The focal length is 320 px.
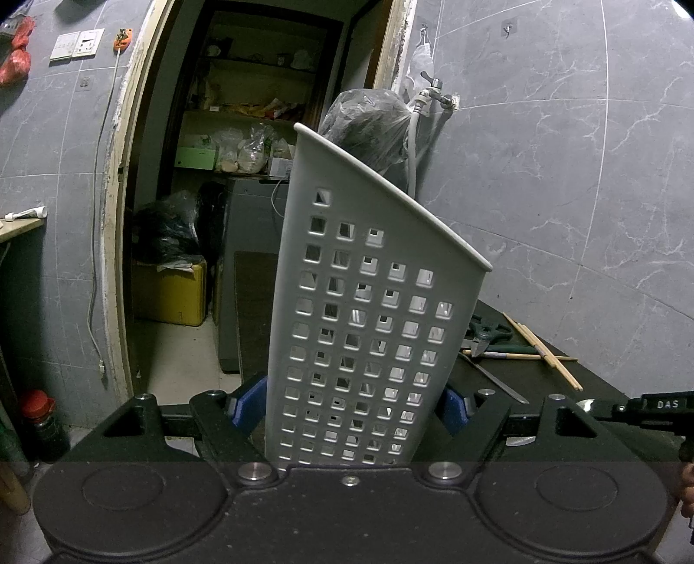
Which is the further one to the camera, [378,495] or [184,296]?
[184,296]

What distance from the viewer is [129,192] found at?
0.786m

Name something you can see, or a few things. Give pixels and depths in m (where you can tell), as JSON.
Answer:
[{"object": "doorway", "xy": [243, 174]}, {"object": "white perforated utensil holder", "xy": [369, 304], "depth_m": 0.096}]

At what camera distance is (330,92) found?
180.9 centimetres

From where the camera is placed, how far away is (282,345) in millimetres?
109

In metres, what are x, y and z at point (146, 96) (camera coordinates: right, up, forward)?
(-0.613, 0.611, 0.703)

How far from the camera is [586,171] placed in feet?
1.387

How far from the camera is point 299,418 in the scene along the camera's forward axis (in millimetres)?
114

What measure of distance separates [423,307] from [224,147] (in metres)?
2.188

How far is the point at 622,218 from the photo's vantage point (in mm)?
366

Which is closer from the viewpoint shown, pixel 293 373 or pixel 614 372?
pixel 293 373

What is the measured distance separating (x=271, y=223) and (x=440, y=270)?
1.237m

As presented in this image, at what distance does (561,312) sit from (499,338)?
0.485 feet

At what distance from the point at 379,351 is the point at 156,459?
0.074 meters

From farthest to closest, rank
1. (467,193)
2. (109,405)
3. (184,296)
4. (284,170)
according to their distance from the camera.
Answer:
(284,170) > (184,296) > (109,405) > (467,193)

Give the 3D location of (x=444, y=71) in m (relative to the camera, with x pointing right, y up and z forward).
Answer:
(0.292, 0.695, 0.791)

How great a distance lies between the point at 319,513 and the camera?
0.166 ft

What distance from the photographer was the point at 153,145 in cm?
156.4
